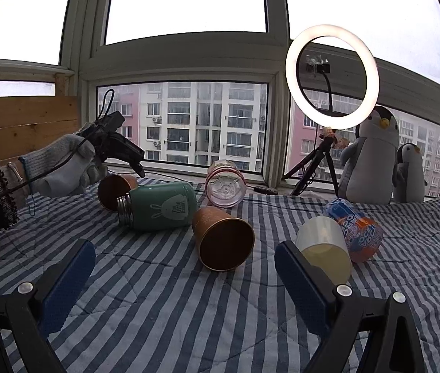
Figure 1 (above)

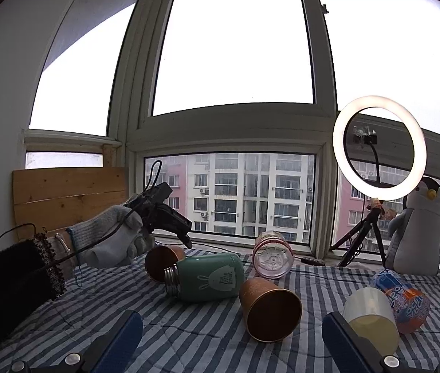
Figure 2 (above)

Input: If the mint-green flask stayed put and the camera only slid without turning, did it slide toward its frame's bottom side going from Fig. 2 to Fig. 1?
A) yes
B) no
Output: A)
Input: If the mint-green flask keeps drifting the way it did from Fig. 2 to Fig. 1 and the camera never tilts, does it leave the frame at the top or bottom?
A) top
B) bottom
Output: A)
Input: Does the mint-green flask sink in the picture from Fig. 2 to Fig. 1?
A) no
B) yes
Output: A)
